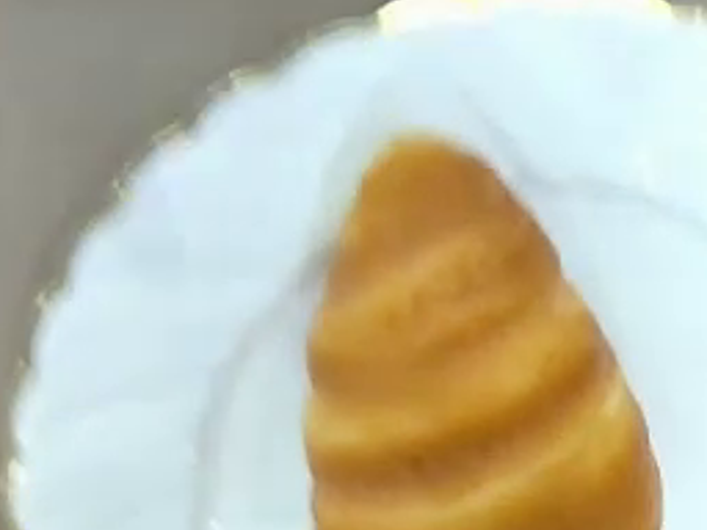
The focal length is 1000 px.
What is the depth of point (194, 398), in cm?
20.3
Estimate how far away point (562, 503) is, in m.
0.176
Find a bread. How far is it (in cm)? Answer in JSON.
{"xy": [490, 501], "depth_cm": 17.5}
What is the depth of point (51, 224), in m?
0.195
